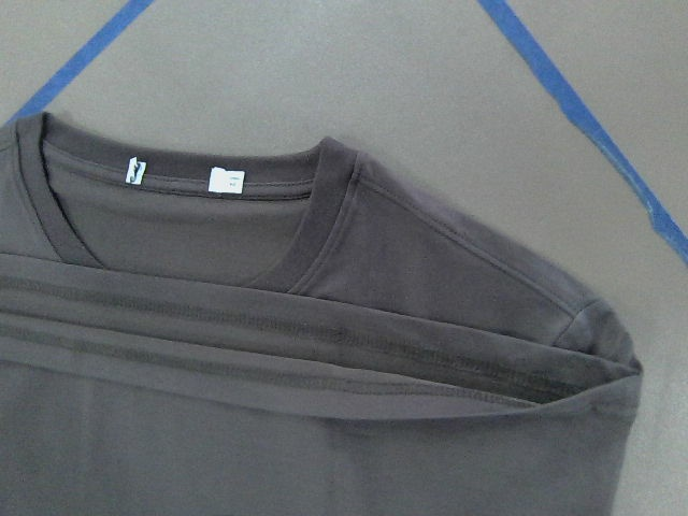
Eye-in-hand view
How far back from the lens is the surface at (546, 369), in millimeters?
248
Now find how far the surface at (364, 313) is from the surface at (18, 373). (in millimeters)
219
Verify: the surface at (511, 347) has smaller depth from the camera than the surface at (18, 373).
yes
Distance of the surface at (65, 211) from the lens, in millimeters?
292
